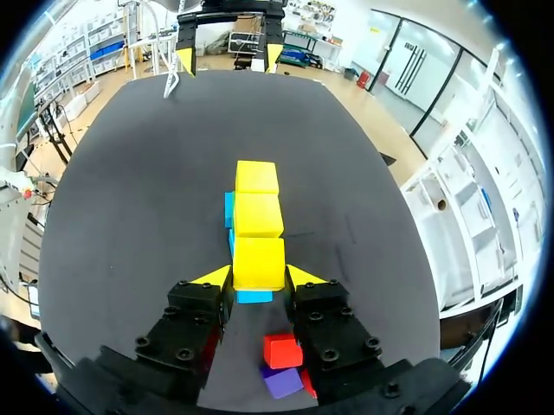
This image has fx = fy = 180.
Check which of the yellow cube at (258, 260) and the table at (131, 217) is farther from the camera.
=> The table
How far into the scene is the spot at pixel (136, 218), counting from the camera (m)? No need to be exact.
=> 0.19 m
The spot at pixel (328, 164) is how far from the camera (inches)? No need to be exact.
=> 12 in
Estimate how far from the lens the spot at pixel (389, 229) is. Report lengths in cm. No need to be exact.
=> 25 cm
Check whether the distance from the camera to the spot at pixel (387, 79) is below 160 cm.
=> No
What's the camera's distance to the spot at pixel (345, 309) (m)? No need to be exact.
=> 0.07 m
